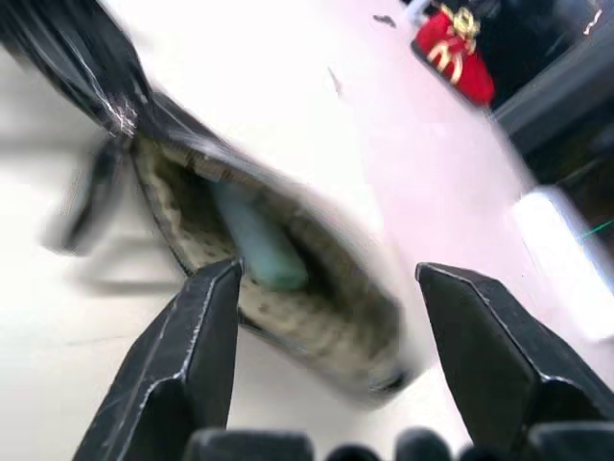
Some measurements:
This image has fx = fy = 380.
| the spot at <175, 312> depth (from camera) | 3 inches |
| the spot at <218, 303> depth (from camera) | 3 inches |
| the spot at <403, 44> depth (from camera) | 28 inches |
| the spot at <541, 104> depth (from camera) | 35 inches |
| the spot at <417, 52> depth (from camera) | 27 inches |
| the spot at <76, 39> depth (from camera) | 5 inches |
